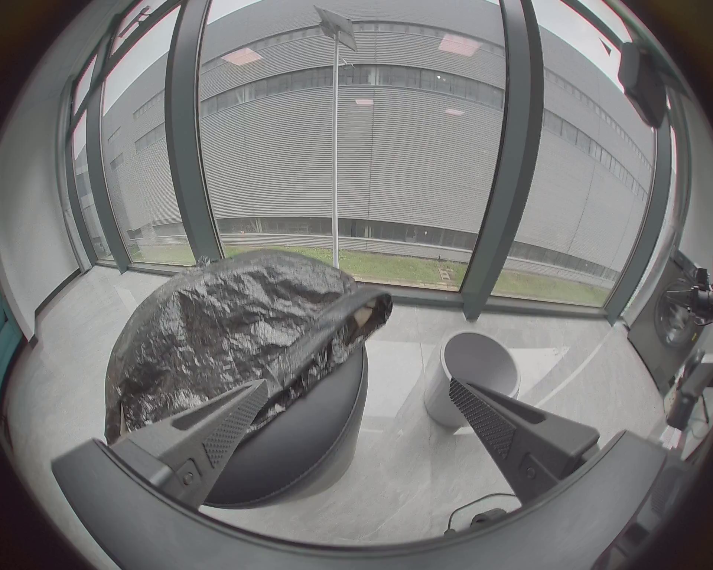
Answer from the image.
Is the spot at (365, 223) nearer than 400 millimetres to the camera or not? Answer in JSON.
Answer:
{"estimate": false}
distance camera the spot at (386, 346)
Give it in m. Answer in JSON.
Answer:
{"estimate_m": 0.752}
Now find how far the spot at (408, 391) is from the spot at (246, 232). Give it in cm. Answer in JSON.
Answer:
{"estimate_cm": 106.5}
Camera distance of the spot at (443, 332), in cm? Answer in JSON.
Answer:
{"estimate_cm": 81.4}
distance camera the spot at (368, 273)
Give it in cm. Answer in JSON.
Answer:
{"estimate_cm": 99.6}
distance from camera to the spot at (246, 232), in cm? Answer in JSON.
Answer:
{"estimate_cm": 92.8}
